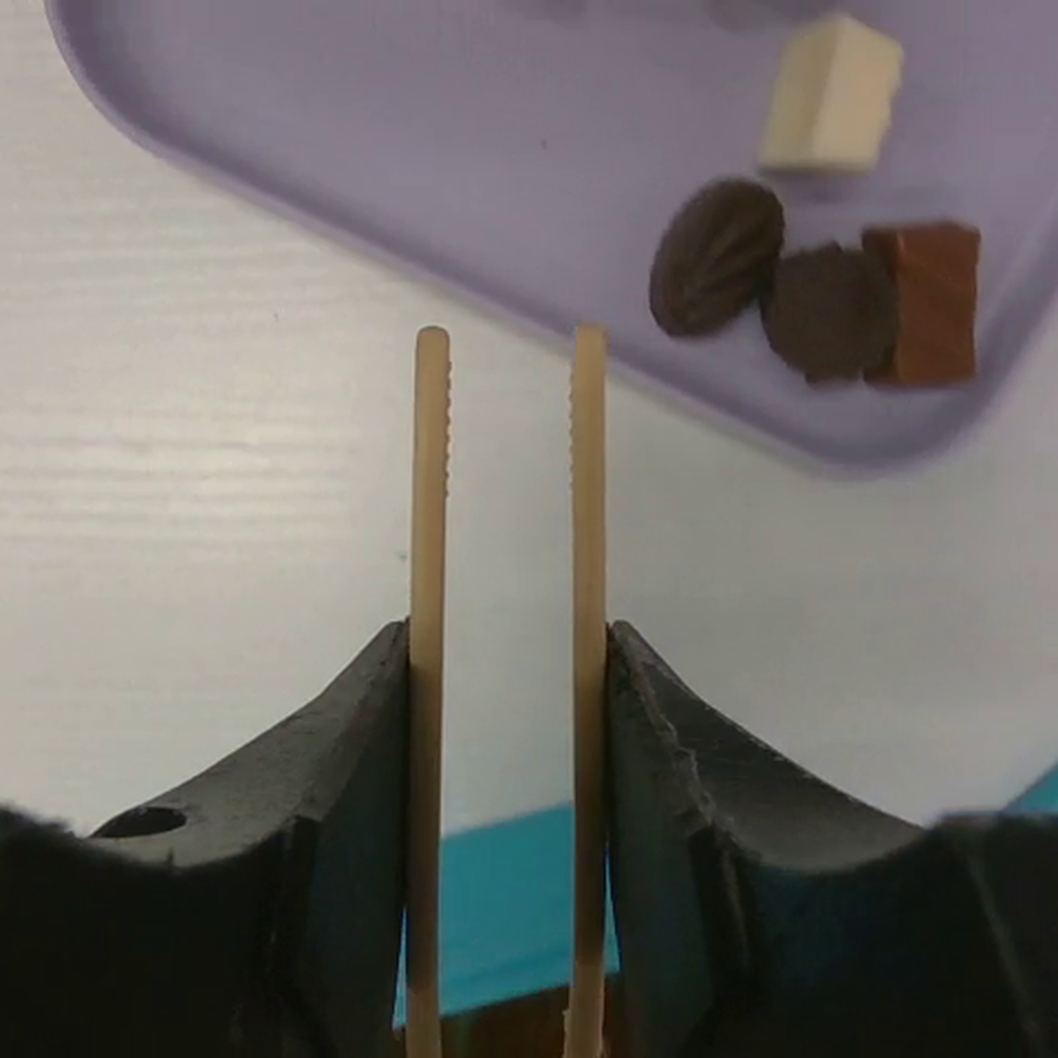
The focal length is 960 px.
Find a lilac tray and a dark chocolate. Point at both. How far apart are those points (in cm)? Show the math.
Lilac tray: at (492, 133), depth ~ 20.3 cm
Dark chocolate: at (829, 307), depth ~ 19.9 cm
Difference in the image plane ~ 8.0 cm
Depth difference = 20.3 - 19.9 = 0.4 cm
Straight-line distance = sqrt(difference in the image plane**2 + depth difference**2) = sqrt(8.0**2 + 0.4**2) = 8.0 cm
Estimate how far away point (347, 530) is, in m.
0.230
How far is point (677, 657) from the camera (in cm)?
24.3
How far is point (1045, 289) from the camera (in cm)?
21.1
